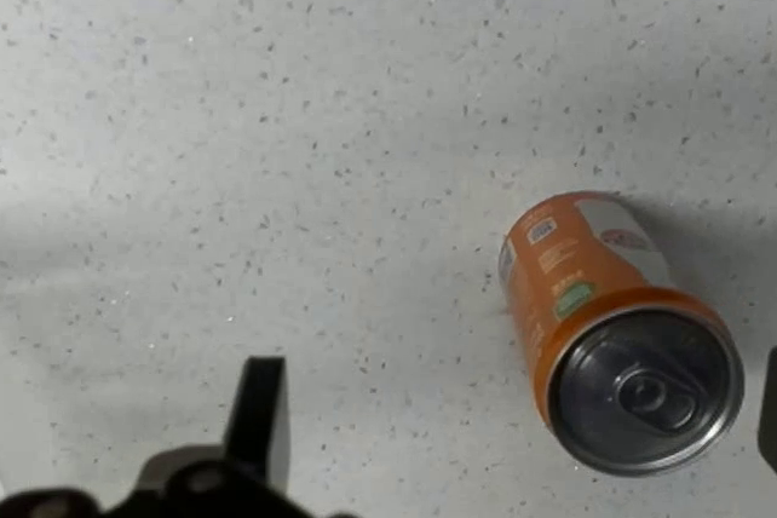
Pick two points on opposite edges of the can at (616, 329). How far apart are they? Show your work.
Actual span ~ 4.8 cm
Endpoints: (535, 400), (672, 282)
Span in pixels = sqrt((672 - 535)**2 + (400 - 282)**2) = 181 px
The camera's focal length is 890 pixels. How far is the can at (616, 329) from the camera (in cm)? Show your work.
Distance from the camera = focal length * actual span / span in pixels = 890 * 4.8 / 181 = 23.6 cm
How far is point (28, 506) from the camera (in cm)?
10.8
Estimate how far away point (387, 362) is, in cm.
36.0
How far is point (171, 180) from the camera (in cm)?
33.3
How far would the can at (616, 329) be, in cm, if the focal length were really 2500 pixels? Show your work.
Distance from the camera = focal length * actual span / span in pixels = 2500 * 4.8 / 181 = 66.3 cm
